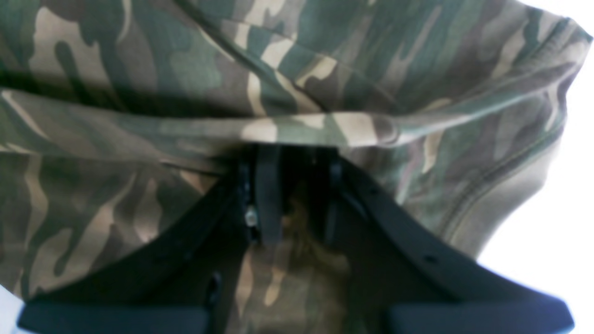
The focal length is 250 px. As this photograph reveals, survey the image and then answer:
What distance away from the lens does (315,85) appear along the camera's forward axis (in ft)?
0.36

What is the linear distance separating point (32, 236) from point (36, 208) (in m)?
0.01

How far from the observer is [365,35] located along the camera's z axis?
107 millimetres

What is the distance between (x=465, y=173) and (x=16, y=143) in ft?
0.67

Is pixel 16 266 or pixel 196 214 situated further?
pixel 16 266

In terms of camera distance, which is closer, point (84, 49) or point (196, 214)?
point (196, 214)

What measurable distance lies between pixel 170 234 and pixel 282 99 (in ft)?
0.23

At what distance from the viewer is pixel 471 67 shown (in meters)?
0.11

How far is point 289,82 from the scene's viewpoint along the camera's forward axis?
108mm

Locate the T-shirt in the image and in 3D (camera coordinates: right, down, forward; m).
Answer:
(325, 69), at (0.012, -0.042, 0.109)

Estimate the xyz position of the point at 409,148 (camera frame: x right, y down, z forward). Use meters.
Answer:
(0.051, -0.009, 0.115)

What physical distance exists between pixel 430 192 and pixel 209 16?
0.13 m

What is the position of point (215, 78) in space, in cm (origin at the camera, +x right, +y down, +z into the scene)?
(-3.4, -3.6, 10.4)

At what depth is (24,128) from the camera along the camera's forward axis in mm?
101

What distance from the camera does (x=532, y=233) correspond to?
5.40 inches

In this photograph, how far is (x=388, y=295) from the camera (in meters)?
0.06

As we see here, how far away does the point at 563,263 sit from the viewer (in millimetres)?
143
